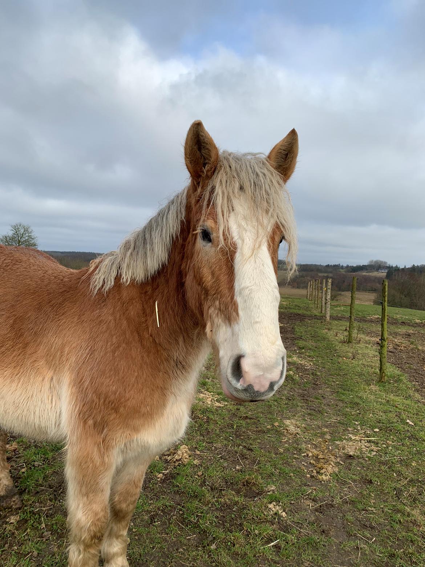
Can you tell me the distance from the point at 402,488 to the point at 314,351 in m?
7.21

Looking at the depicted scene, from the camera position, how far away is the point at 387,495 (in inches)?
145

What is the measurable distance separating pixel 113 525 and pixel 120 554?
25cm

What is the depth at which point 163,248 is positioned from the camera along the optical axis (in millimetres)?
2217

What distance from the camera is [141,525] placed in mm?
3045

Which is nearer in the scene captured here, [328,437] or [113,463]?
[113,463]

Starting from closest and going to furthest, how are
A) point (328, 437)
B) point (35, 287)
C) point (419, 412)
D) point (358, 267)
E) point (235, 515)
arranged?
point (35, 287) → point (235, 515) → point (328, 437) → point (419, 412) → point (358, 267)

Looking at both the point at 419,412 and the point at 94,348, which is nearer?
the point at 94,348

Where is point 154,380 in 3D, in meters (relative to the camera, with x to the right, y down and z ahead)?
(-0.41, 0.70, 2.13)

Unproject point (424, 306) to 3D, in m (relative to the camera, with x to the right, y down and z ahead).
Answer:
(22.54, 2.45, 31.44)

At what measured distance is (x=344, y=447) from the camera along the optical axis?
4.78 meters

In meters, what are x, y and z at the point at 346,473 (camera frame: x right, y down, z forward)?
(1.85, 2.63, 4.09)

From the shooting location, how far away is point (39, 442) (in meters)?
4.19

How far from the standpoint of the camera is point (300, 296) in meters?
37.5

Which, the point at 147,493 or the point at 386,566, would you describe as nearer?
the point at 386,566

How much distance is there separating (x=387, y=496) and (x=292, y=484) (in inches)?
45.3

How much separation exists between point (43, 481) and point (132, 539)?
4.59ft

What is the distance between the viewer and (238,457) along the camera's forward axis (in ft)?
14.1

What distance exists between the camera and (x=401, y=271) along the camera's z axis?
45.3m

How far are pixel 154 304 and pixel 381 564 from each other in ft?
10.7

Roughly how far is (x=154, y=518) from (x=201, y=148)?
11.9ft

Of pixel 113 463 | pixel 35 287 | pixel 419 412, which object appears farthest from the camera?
pixel 419 412

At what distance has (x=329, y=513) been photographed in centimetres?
336
